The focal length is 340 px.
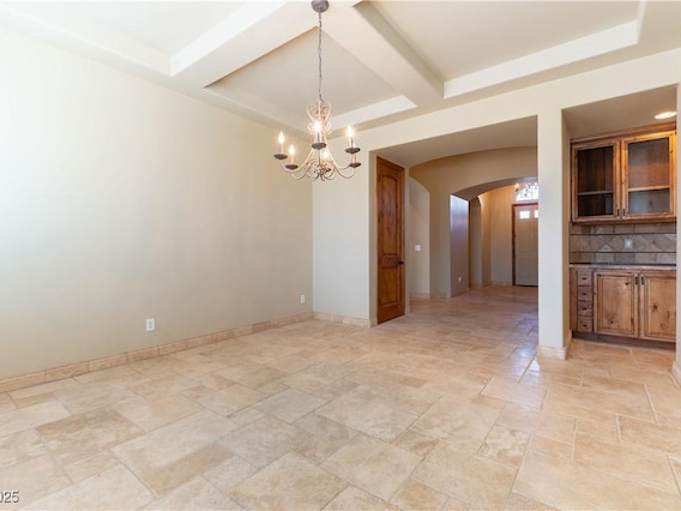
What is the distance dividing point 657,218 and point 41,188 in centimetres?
633

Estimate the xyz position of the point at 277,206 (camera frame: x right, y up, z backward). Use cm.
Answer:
(-92, 71, -492)

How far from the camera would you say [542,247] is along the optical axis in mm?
3579

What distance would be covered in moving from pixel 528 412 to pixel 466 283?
269 inches

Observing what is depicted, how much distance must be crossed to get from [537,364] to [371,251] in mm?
2485

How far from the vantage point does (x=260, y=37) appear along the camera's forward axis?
2761 mm

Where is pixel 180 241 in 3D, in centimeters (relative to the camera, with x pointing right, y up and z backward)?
(-181, 16, -379)

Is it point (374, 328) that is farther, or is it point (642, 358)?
point (374, 328)

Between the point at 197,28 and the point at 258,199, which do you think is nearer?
the point at 197,28

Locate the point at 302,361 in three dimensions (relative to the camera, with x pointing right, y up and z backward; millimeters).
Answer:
(-389, -1084, -3466)

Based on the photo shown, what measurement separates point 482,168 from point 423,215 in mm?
1528

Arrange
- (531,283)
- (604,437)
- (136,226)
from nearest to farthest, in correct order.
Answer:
(604,437) → (136,226) → (531,283)

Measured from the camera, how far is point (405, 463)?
1814 mm

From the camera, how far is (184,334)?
3.86m

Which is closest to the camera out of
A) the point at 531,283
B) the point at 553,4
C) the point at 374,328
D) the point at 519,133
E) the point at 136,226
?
the point at 553,4

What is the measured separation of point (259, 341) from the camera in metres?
4.22

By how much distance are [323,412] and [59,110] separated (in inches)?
133

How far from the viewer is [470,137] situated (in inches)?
169

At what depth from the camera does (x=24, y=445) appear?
1.96 m

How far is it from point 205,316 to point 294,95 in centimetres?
289

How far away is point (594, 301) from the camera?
4.17 metres

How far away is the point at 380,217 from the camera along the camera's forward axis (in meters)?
5.31

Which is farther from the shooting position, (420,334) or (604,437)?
(420,334)
